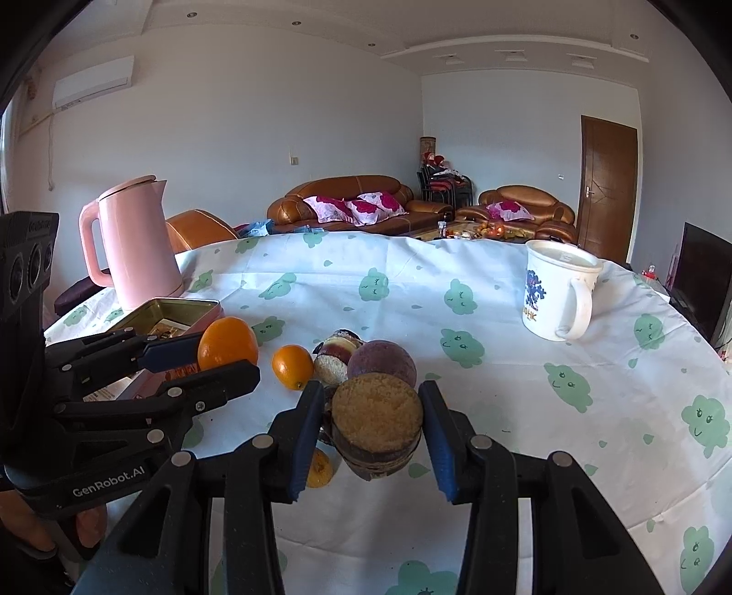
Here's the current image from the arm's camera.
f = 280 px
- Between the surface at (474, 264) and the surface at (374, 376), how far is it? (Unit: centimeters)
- 31.7 centimeters.
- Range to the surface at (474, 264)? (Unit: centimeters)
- 37.9 centimeters.
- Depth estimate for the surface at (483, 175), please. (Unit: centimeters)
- 359.5 centimeters.
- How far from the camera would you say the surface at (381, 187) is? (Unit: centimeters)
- 325.0 centimeters.
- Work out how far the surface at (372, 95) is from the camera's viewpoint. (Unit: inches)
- 116.9 inches.
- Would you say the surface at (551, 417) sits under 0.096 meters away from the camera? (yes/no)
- No.
